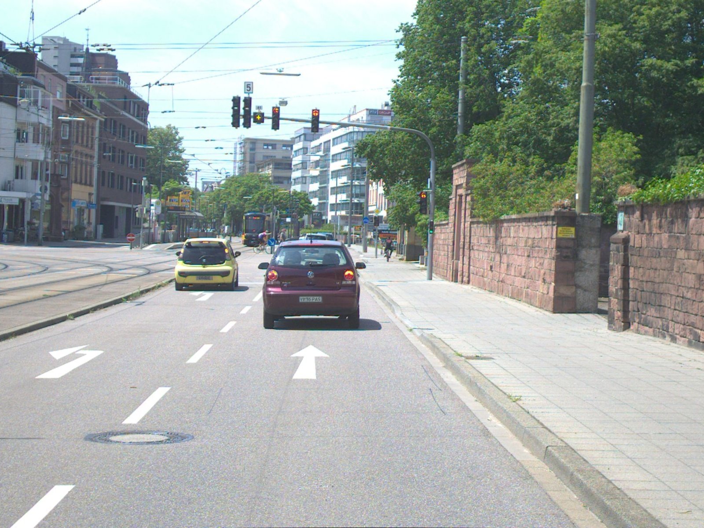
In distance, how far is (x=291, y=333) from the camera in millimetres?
23349

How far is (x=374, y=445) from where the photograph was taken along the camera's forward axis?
10753mm

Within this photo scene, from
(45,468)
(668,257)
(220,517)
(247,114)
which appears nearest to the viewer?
(220,517)

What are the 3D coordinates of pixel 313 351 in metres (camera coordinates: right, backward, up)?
(-0.49, -19.53, -1.13)

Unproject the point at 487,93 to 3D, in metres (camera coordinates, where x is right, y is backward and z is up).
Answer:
(5.68, -63.31, 7.10)

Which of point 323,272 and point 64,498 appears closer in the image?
point 64,498

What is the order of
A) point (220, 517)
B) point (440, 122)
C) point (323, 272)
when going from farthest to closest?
point (440, 122), point (323, 272), point (220, 517)

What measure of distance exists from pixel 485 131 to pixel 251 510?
51.3 metres

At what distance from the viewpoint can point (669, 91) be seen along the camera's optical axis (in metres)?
52.4

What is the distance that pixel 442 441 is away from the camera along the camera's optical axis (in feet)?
36.2

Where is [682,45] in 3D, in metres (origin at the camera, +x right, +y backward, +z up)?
(11.23, -51.20, 7.35)

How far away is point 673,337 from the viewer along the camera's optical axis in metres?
21.3

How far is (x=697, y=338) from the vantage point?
65.1ft

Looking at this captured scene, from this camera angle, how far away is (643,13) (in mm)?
51571

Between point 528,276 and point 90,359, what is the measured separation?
18.3m

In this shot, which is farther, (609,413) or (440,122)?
(440,122)

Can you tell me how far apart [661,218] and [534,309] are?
25.6ft

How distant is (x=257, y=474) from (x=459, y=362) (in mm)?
8158

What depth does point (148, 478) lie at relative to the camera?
30.0 ft

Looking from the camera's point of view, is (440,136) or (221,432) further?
(440,136)

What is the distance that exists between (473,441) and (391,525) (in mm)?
3336

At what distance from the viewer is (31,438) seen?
1106 cm

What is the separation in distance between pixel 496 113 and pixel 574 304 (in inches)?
1458
